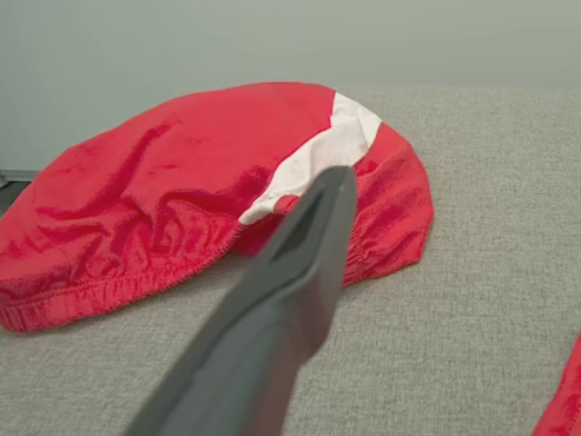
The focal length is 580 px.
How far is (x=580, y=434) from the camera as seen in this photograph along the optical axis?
0.558 feet

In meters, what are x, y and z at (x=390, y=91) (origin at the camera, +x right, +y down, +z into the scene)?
(0.082, -0.107, 0.477)

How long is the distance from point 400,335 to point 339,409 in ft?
0.14

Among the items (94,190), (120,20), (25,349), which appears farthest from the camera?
(120,20)

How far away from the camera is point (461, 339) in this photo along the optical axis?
9.70 inches

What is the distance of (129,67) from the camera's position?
0.89 m

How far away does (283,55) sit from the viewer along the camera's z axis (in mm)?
813

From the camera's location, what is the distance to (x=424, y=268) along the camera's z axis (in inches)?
11.13

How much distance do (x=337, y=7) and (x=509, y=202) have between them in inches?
20.50

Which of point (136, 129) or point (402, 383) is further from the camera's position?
point (136, 129)

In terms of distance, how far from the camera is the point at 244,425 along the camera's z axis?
0.07m

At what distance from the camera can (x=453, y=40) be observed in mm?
730

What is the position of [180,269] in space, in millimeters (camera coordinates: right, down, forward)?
(-50, 24, 302)

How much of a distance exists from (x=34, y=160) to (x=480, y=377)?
3.078 feet

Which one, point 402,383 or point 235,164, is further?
point 235,164

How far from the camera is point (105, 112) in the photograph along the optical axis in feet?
3.09

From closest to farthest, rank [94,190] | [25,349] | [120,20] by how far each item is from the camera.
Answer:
[25,349]
[94,190]
[120,20]

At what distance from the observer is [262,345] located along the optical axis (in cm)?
7.8

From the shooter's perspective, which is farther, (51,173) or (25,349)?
(51,173)

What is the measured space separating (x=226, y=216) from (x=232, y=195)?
0.01m

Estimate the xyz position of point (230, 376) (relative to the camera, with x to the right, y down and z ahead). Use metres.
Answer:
(-0.006, 0.018, 0.074)

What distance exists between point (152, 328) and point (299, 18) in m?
0.58

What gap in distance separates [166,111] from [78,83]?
0.62 meters
